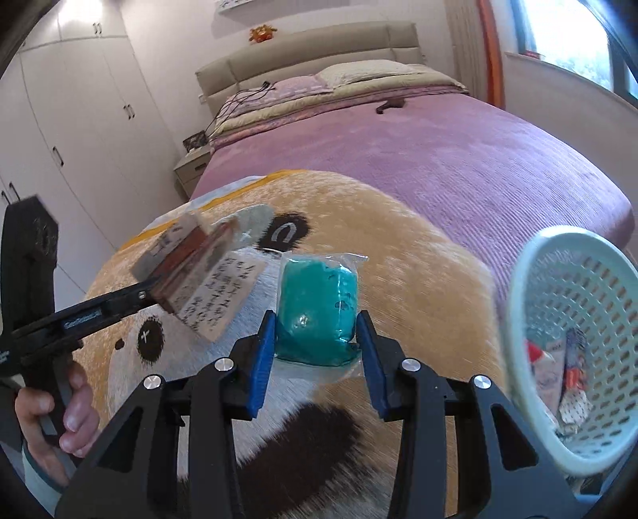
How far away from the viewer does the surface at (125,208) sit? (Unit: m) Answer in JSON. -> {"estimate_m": 1.153}
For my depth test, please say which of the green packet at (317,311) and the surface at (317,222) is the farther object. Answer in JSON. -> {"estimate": "surface at (317,222)"}
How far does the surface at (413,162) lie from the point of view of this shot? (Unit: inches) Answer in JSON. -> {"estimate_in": 25.6}
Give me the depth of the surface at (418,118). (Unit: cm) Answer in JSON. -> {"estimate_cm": 91.2}
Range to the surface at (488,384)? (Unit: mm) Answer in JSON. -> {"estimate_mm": 65}
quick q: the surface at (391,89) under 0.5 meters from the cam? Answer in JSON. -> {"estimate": false}
